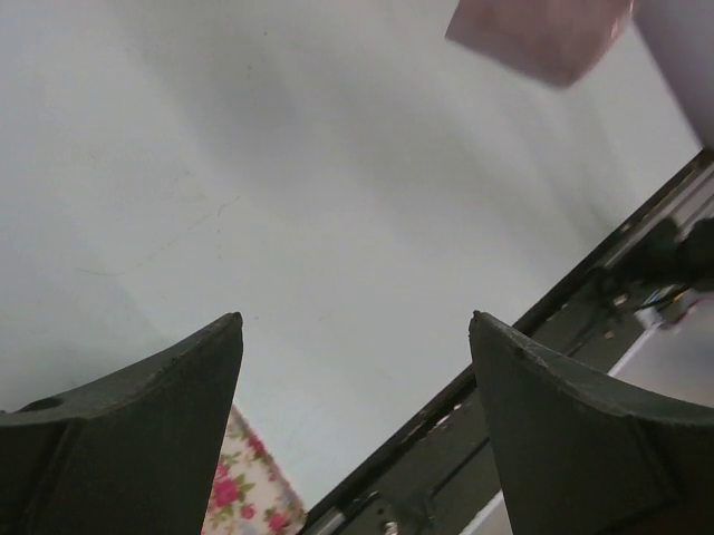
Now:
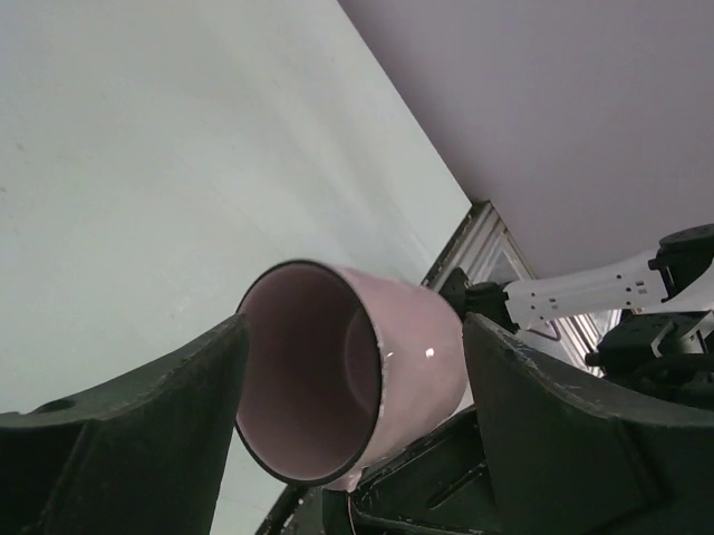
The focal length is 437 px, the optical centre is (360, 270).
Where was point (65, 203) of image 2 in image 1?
[291, 84]
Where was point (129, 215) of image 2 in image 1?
[340, 103]
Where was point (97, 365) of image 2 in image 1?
[299, 227]
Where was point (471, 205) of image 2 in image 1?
[698, 153]
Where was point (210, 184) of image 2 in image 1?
[413, 85]
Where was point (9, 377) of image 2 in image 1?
[236, 219]
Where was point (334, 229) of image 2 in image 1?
[529, 148]
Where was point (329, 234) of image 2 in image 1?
[524, 153]
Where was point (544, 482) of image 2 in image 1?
on the gripper
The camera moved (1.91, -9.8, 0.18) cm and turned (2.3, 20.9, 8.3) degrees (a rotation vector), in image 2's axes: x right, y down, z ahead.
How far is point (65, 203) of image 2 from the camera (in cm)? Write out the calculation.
Match in image 1: (291, 84)
Lens distortion: small
With the camera's turn undone = (291, 84) rotated by (-2.3, -20.9, -8.3) degrees = (82, 104)
Parallax in y = 104 - 203 = -99 px
Pixels from centre = 104 - 270 = -166 px
Depth = (focal length × move down - pixels from centre × move ahead) / parallax = (437 × (-9.8) - (-166) × 0.18) / (-99) = (-4282.6 - (-29.88)) / (-99) = -4252.72 / (-99) = 43.0 cm
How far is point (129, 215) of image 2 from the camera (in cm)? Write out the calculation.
Match in image 1: (340, 103)
Lens distortion: small
With the camera's turn undone = (340, 103) rotated by (-2.3, -20.9, -8.3) degrees = (146, 125)
Parallax in y = 125 - 215 = -90 px
Pixels from centre = 125 - 270 = -145 px
Depth = (focal length × move down - pixels from centre × move ahead) / parallax = (437 × (-9.8) - (-145) × 0.18) / (-90) = (-4282.6 - (-26.1)) / (-90) = -4256.5 / (-90) = 47.3 cm
